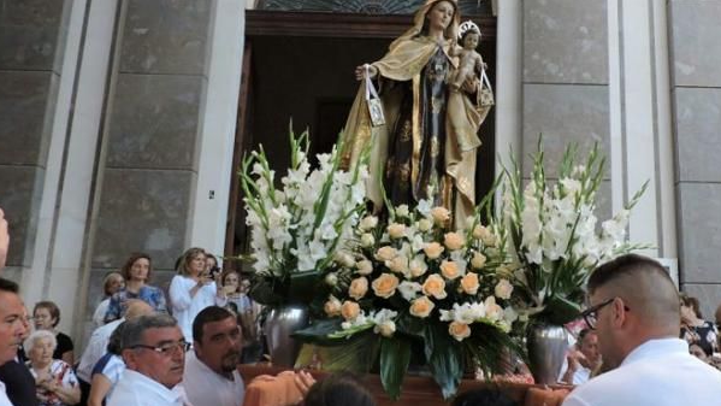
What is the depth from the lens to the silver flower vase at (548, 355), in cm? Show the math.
Edges: (548, 324), (548, 385)
Real size across the view ~ 20.6 cm
Size in the image = 385 - 324 = 61 px
Focal length ~ 840 px
Distance from the camera = focal length * real size / size in the image = 840 * 20.6 / 61 = 283.7 cm
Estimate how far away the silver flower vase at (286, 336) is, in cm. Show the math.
Edges: (296, 304), (277, 368)
Real size across the view ~ 22.6 cm
Size in the image = sqrt((296 - 277)**2 + (368 - 304)**2) = 67 px
Distance from the camera = focal length * real size / size in the image = 840 * 22.6 / 67 = 283.3 cm
